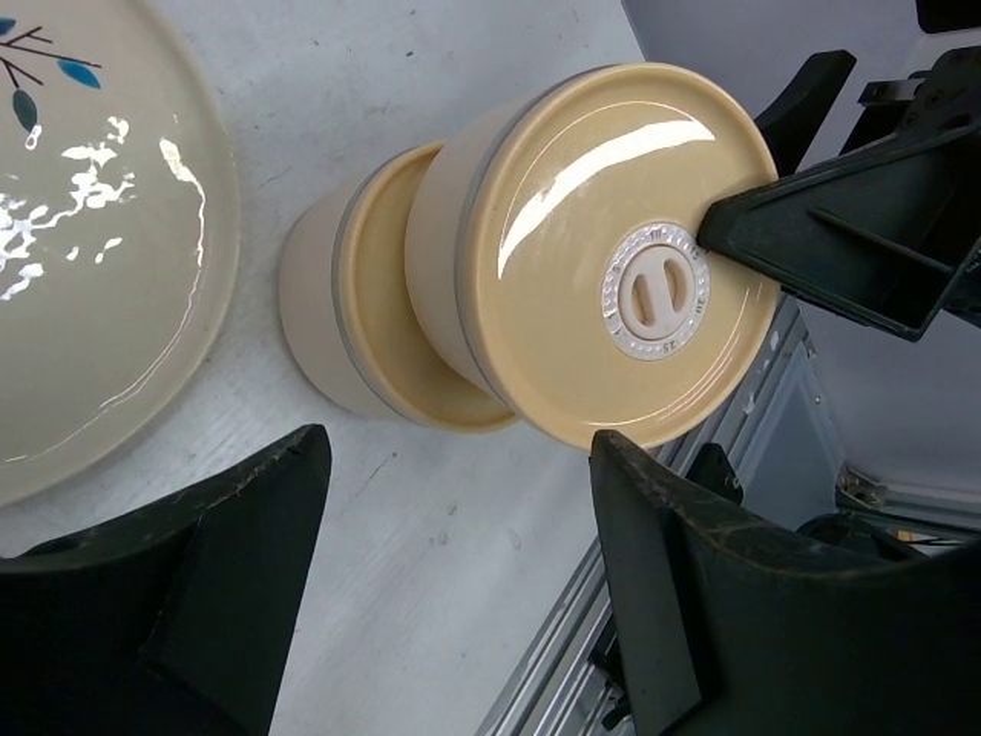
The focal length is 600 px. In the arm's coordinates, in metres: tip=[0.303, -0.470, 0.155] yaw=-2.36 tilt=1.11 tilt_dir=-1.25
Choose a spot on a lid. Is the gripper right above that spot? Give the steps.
Lid: pixel (396, 359)
Going straight down, the gripper lands at: (250, 425)
Gap right in the image ≈ 0.025 m
Gap up in the image ≈ 0.026 m
Image right, in the arm's axes = (cos(yaw), sin(yaw)) = (cos(-2.36), sin(-2.36)) = (-0.710, -0.704)
Image up, in the arm's axes = (-sin(yaw), cos(yaw)) = (0.704, -0.710)
Move = gap right × image right + gap up × image up = 0.025 × (-0.710, -0.704) + 0.026 × (0.704, -0.710) = (0.001, -0.036) m
Target = tip + move = (0.303, -0.470) + (0.001, -0.036) = (0.304, -0.506) m
Length of the move = √(0.001² + (-0.036)²) = 0.036 m
Lined up (within 0.02 m)? 0.036 ≥ 0.02, so no
